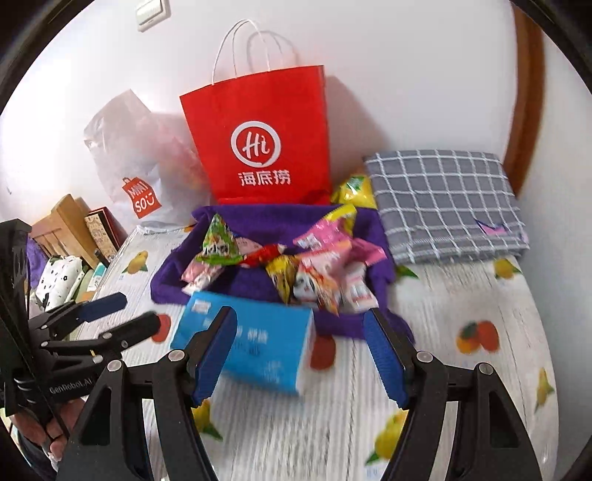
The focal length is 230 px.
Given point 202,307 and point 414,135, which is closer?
point 202,307

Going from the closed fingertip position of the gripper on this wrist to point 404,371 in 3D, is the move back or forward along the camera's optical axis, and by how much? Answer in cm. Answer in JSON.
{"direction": "back", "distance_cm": 6.1}

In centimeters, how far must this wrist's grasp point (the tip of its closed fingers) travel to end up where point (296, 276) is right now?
14.4

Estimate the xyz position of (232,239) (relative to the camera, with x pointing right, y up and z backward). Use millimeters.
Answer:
(-98, 17, -318)

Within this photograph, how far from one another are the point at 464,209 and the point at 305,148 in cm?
30.9

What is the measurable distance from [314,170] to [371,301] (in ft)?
0.735

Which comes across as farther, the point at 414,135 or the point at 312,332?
the point at 414,135

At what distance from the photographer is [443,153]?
0.364 metres

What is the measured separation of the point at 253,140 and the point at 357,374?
357mm

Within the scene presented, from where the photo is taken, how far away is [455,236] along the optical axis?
309 mm

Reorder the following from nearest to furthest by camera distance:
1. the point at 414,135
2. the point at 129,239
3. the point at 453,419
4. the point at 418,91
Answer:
the point at 453,419 < the point at 418,91 < the point at 414,135 < the point at 129,239

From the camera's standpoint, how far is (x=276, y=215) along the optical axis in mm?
411

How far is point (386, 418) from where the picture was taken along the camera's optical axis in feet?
0.605

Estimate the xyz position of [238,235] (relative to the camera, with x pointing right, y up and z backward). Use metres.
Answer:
(-0.113, 0.029, -0.401)

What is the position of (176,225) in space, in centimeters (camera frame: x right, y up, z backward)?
(-27.2, 5.7, -44.5)

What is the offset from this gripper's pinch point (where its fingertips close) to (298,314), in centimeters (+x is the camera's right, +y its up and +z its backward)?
(-0.4, -2.8, -10.0)

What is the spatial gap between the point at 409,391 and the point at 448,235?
1.076 feet

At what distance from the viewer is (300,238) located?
33.8 cm

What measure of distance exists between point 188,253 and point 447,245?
1.386ft

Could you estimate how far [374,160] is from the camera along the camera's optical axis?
39.3 centimetres

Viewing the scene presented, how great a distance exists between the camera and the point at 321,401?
21.1 centimetres

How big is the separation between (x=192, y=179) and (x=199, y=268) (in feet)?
0.650

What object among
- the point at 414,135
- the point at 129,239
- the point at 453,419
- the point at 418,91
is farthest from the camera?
the point at 129,239

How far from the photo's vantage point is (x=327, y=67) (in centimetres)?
31.3

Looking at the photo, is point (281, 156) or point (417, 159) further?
point (417, 159)

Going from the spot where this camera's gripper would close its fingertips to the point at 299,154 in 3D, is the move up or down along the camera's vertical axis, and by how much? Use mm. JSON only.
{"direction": "up", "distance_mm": 190}

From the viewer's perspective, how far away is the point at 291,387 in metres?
0.183
